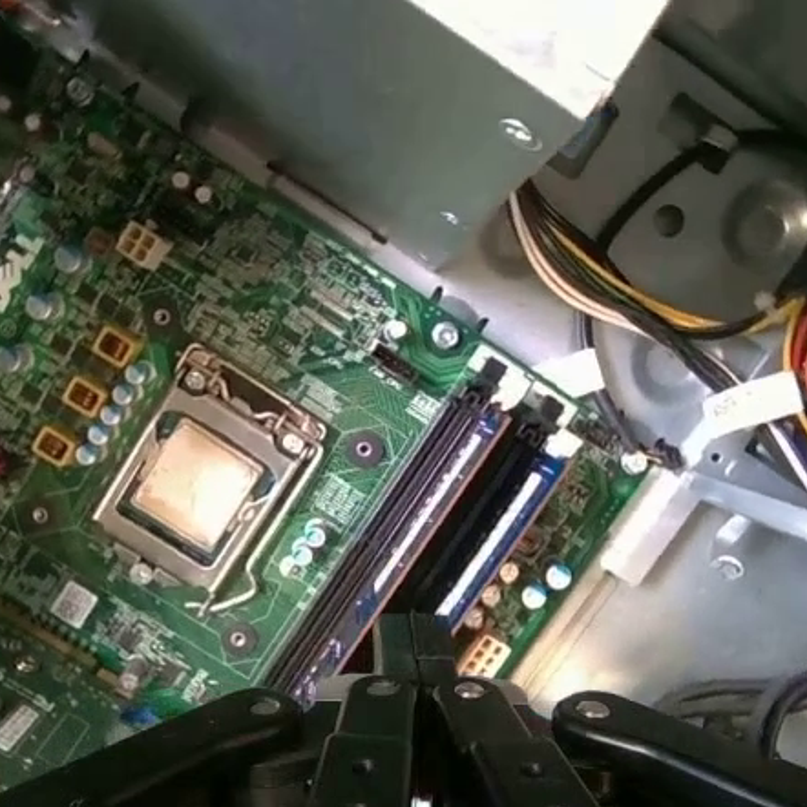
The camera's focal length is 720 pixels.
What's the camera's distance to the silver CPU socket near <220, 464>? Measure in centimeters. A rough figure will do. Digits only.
22
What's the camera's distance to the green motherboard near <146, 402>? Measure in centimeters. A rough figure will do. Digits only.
22
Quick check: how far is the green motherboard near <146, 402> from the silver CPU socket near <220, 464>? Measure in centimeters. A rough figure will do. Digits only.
3
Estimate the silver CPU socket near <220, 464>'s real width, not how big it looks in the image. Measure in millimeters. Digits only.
50
